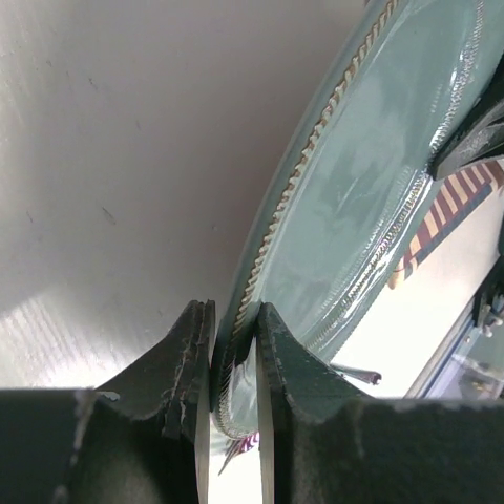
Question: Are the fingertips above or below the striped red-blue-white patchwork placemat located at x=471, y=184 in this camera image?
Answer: below

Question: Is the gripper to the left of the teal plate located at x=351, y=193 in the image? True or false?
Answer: true

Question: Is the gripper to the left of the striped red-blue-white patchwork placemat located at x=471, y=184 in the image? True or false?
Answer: true

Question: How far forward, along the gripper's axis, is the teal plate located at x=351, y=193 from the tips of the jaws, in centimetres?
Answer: 8.3 centimetres

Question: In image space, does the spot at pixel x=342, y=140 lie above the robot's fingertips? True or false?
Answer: true

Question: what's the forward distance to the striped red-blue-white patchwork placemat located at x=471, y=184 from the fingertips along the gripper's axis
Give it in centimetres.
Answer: 26.6 centimetres

